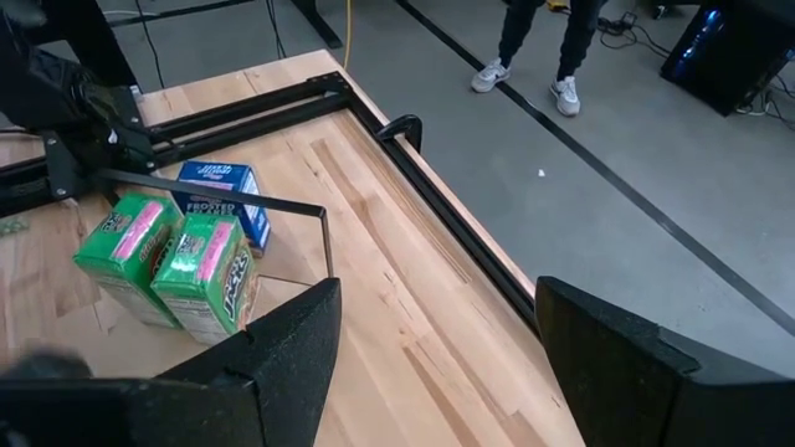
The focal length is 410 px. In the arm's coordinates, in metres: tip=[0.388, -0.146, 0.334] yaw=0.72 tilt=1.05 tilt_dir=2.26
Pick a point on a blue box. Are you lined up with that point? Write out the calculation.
Blue box: pixel (221, 175)
Going straight down, the gripper lands: below the picture
Error right in the picture ≈ -0.191 m
Error up in the picture ≈ 0.250 m
Picture right, in the arm's axes = (cos(yaw), sin(yaw)) = (cos(0.72), sin(0.72)) = (0.752, 0.659)
Picture up, in the arm's axes = (-sin(yaw), cos(yaw)) = (-0.659, 0.752)
Move = error right · picture right + error up · picture up = -0.191 · (0.752, 0.659) + 0.250 · (-0.659, 0.752) = (-0.308, 0.062) m
Target = tip + move = (0.388, -0.146) + (-0.308, 0.062) = (0.080, -0.084) m
Distance to move = √((-0.308)² + 0.062²) = 0.314 m
Lined up (within 0.02 m)? 0.314 ≥ 0.02, so no
